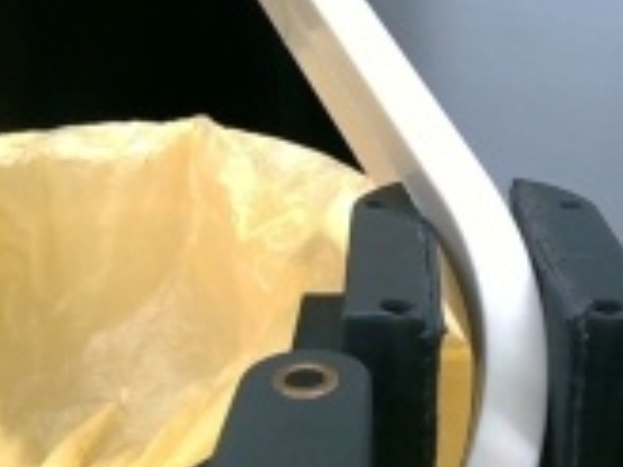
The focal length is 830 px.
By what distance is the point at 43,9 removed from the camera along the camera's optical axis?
4.748ft

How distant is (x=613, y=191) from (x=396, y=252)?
1.605 m

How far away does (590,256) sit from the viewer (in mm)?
87

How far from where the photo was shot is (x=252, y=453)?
6.4cm

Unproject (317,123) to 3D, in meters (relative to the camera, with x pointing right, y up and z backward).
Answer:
(0.016, 0.224, -1.668)

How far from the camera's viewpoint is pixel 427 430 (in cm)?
8.0

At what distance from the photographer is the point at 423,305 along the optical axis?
3.16 inches

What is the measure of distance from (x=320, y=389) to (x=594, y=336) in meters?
0.026

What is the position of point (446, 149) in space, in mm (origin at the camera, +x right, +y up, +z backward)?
(17, 11, -104)

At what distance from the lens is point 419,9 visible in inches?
68.28

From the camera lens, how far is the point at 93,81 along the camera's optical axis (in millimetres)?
1565

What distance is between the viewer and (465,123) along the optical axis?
1780mm

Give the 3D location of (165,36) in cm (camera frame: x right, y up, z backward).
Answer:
(-27.9, 38.4, -161.8)

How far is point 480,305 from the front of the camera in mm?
89

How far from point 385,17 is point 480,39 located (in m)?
0.256
